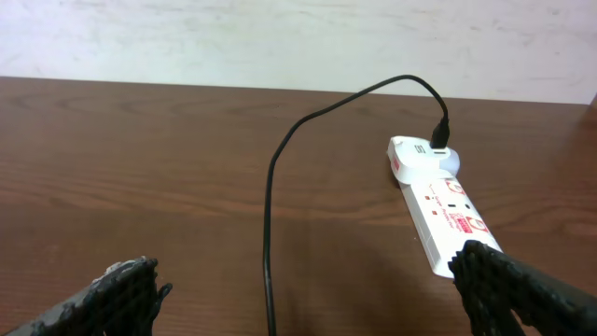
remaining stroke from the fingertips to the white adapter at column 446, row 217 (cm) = 16.8
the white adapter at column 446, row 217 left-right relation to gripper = right
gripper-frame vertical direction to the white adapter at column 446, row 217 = down
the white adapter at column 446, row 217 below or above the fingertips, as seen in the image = above
